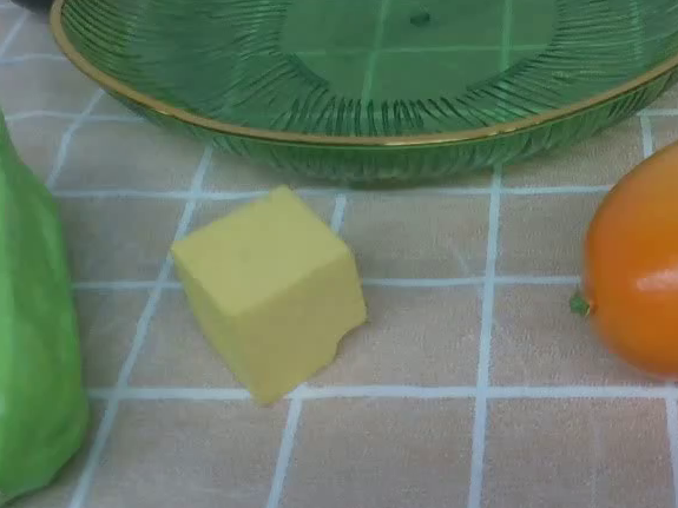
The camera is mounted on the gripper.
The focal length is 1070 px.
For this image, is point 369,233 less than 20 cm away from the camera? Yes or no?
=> No
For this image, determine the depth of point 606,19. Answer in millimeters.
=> 382 mm
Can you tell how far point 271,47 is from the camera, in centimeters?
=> 40.3 cm
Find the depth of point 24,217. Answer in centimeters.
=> 28.9 cm
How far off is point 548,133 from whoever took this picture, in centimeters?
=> 30.5 cm
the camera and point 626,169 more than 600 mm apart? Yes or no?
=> No
